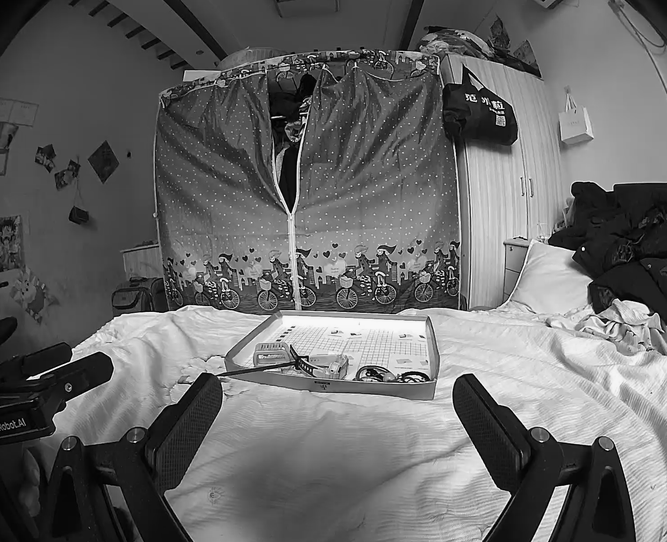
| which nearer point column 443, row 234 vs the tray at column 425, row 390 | tray at column 425, row 390 |
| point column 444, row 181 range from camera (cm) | 114.8 |
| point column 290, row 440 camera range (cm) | 27.9 |
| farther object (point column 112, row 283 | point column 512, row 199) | point column 112, row 283 |
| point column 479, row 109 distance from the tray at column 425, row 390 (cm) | 121.6 |
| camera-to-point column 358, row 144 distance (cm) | 116.3 |
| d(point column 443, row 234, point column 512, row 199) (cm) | 46.3 |
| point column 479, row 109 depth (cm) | 96.2 |
